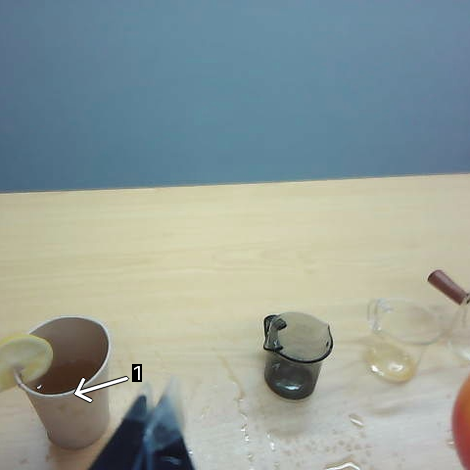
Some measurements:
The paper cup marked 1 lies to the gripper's left.
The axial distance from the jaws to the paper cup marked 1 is 16 cm.
